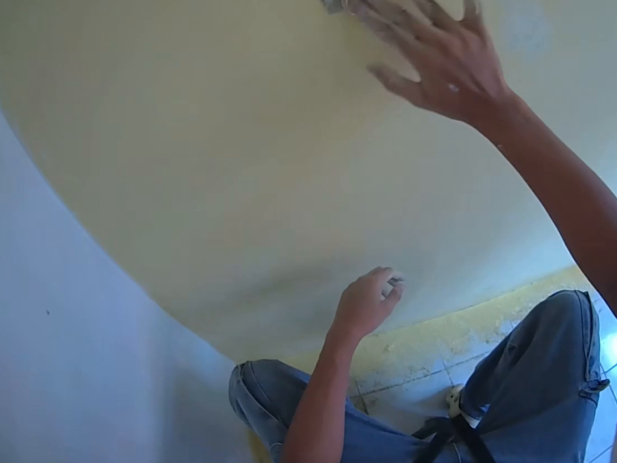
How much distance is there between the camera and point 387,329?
1.09 m

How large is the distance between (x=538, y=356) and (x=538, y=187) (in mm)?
342

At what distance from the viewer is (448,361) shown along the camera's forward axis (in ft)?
3.36

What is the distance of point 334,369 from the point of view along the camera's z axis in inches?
18.57

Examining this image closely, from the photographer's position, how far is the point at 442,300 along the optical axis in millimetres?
1010

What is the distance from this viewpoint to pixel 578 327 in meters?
0.42

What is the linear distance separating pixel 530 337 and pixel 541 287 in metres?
0.80

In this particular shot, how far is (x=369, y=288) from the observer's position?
54.3cm

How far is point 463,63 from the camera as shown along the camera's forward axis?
0.860 ft

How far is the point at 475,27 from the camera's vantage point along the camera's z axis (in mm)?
246

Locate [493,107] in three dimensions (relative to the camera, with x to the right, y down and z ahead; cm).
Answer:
(17.6, -12.1, 27.9)

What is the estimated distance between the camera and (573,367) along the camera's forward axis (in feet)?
1.31

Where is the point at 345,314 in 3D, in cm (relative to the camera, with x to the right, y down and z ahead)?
(5.6, 13.3, 53.5)

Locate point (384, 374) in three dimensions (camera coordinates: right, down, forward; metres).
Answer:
(0.234, 0.478, 1.042)

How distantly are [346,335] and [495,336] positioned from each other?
32.69 inches

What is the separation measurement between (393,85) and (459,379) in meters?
1.03

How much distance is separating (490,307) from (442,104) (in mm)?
1037
